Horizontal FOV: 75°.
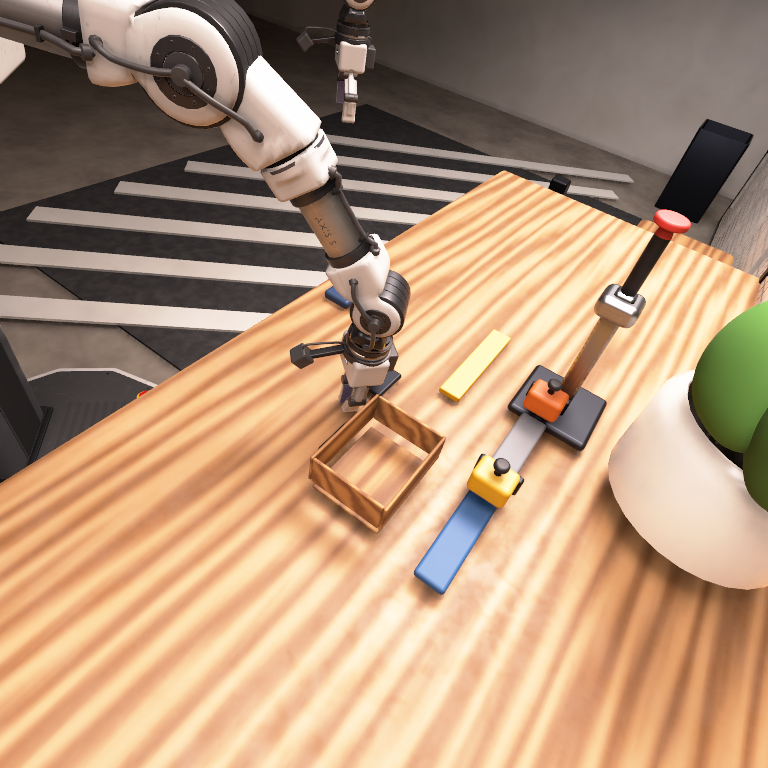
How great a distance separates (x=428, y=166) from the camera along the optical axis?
3.46 m

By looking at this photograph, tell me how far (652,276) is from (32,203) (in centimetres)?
267.0

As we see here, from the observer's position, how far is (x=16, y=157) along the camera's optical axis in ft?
8.85

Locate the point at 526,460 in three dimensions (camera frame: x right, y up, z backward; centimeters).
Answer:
(22.7, -12.2, -80.3)

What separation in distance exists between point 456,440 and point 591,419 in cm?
24.1

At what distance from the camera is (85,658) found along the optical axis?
20.59 inches

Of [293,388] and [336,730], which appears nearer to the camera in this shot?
[336,730]

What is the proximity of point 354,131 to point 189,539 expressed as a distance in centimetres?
367.6

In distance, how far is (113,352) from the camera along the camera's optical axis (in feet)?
6.09

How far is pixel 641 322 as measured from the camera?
44.74 inches

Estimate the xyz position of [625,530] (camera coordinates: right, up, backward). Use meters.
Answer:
(0.356, -0.216, -0.742)

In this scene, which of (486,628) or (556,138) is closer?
(486,628)

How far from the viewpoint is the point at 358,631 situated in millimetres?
585

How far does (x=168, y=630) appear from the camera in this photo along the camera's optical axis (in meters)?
0.55

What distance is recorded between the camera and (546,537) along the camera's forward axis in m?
0.71

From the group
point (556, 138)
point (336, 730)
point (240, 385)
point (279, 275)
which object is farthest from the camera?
point (556, 138)

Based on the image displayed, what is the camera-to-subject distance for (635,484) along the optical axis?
66.6 cm

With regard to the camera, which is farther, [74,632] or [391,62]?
[391,62]

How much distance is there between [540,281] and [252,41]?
882 mm

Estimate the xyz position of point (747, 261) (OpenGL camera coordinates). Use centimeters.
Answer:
(124.6, 42.0, -172.6)

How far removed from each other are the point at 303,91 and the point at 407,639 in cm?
453.6

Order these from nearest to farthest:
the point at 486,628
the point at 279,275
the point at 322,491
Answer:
the point at 486,628
the point at 322,491
the point at 279,275

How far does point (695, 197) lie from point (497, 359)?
342.0 centimetres
